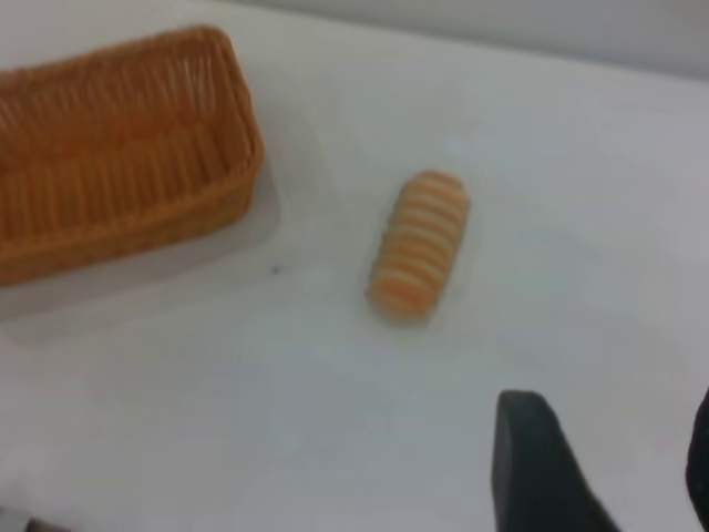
Which of the spot at pixel column 164, row 187 and the spot at pixel column 586, row 450 is at the greater distance from the camera? Answer: spot at pixel column 164, row 187
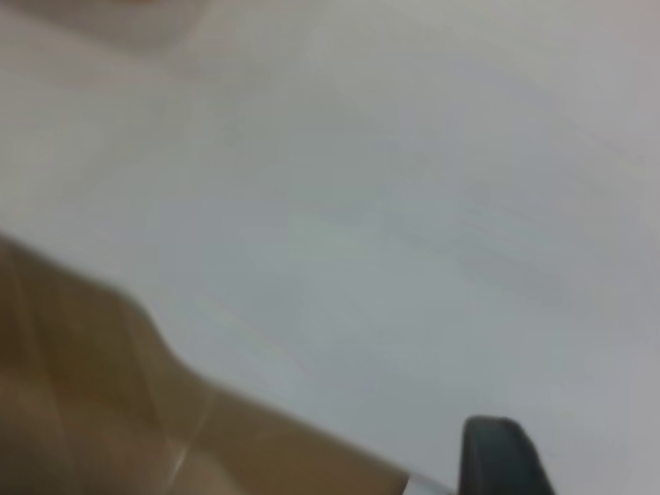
Which of the spot at pixel column 139, row 491 and the spot at pixel column 322, row 220 is at the greater distance from the camera? Answer: spot at pixel column 139, row 491
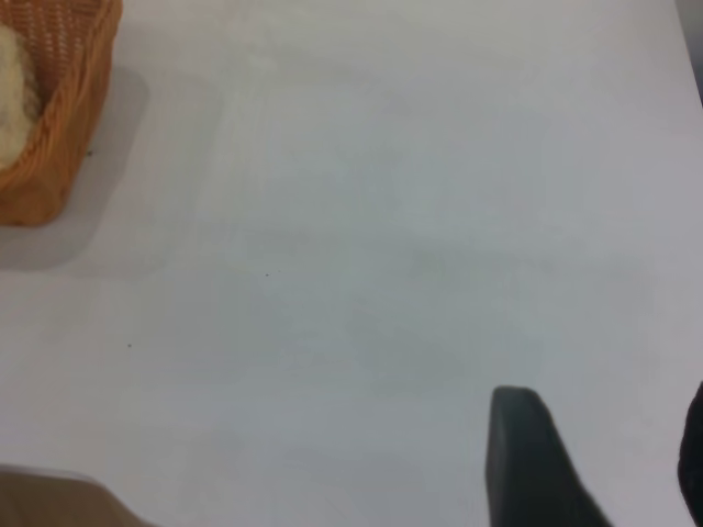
Which of the spot at pixel column 138, row 356 and the spot at pixel column 581, row 503 is at the greater distance from the camera? Answer: spot at pixel column 138, row 356
